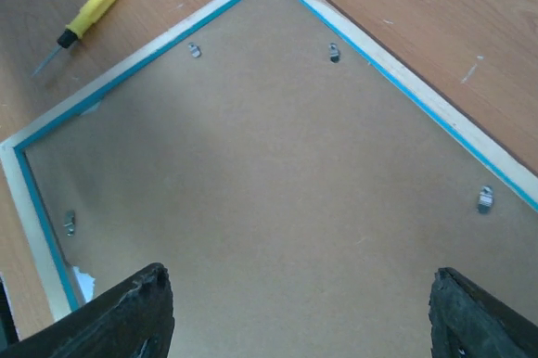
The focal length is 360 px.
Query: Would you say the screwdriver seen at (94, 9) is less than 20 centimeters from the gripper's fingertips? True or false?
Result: False
